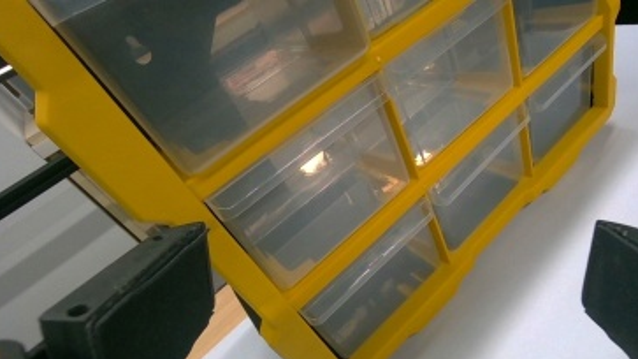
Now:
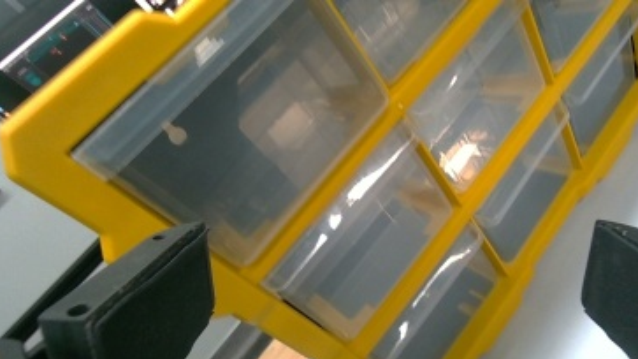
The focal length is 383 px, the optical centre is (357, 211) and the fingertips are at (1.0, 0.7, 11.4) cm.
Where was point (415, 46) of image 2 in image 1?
[402, 8]
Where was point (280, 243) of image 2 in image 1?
[230, 165]
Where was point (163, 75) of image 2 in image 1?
out of view
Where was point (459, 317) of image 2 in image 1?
[396, 296]
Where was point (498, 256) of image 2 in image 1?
[444, 240]
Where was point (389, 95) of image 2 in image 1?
[369, 44]
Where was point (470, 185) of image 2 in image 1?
[429, 162]
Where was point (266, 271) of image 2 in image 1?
[212, 190]
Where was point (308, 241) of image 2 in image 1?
[258, 171]
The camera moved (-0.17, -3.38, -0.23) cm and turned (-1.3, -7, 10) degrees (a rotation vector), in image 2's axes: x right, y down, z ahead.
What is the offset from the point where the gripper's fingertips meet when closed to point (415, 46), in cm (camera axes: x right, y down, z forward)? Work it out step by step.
In image 1: (402, 8)
Lens distortion: small
Corrected for the turn = (402, 8) rotated by (1.3, 7, -10) degrees = (413, -16)
Disparity in y = -16 - 46 = -62 px
Pixels from centre = -16 - 211 = -227 px
Depth = (focal length * move down - pixels from centre * move ahead) / disparity = (383 * (-3.38) - (-227) * (-0.23)) / (-62) = (-1294.54 - 52.21) / (-62) = -1346.75 / (-62) = 21.7 cm
Right of the camera = (x - centre x) * depth / focal length = (415 - 357) * 21.7 / 383 = 3.3 cm
Down from the camera = (y - centre y) * depth / focal length = (46 - 211) * 21.7 / 383 = -9.3 cm
From the fingertips = (right, down, depth) - fingertips = (3.3, -9.3, 21.7) - (1.0, 0.7, 11.4) = (2.3, -10.0, 10.3) cm
Between the fingers? no
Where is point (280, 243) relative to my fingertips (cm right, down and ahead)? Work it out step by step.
In image 1: (230, 165)
Lens distortion: small
Corrected for the turn = (230, 165) rotated by (1.3, 7, -10) degrees = (273, 176)
Disparity in y = 176 - 243 = -67 px
Pixels from centre = 176 - 211 = -35 px
Depth = (focal length * move down - pixels from centre * move ahead) / disparity = (383 * (-3.38) - (-35) * (-0.23)) / (-67) = (-1294.54 - 8.05) / (-67) = -1302.59 / (-67) = 19.4 cm
Right of the camera = (x - centre x) * depth / focal length = (280 - 357) * 19.4 / 383 = -3.9 cm
Down from the camera = (y - centre y) * depth / focal length = (243 - 211) * 19.4 / 383 = 1.6 cm
From the fingertips = (right, down, depth) - fingertips = (-3.9, 1.6, 19.4) - (1.0, 0.7, 11.4) = (-4.9, 0.9, 8.0) cm
Between the fingers? no
